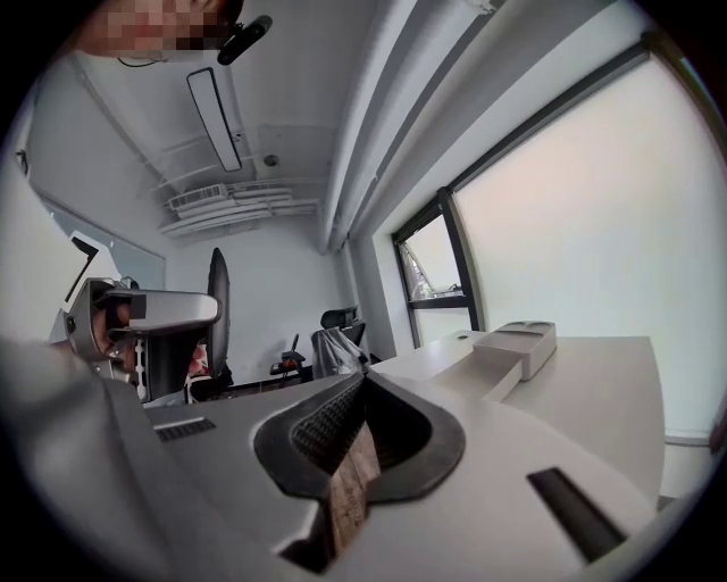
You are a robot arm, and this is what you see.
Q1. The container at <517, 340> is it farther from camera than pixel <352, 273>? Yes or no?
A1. No

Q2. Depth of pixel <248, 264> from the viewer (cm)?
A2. 241.3 cm

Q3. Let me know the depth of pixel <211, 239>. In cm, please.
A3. 226.7 cm

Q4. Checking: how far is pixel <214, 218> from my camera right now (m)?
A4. 2.016 m

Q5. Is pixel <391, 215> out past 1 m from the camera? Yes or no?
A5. Yes

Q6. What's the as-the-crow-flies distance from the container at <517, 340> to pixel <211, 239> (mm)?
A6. 3745 mm

